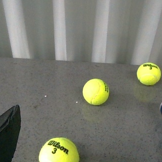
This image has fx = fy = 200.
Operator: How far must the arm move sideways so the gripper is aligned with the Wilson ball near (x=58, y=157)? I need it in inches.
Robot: left: 1.8 inches
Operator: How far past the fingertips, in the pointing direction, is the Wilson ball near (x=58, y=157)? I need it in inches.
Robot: 5.1 inches
